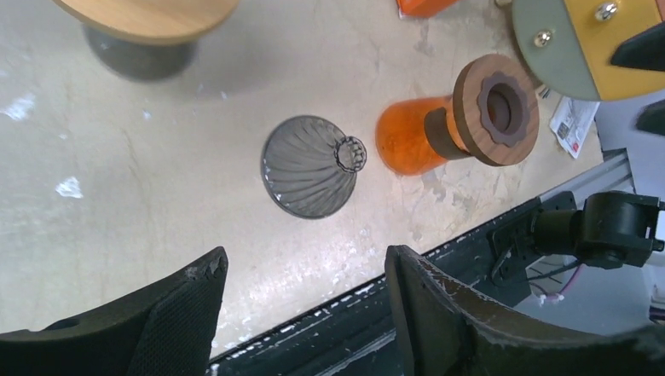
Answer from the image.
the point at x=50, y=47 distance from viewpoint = 293 mm
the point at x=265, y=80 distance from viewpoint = 373 mm
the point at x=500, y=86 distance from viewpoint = 326 mm
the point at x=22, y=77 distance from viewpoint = 283 mm
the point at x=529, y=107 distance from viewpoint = 337 mm
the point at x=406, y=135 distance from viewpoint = 386 mm
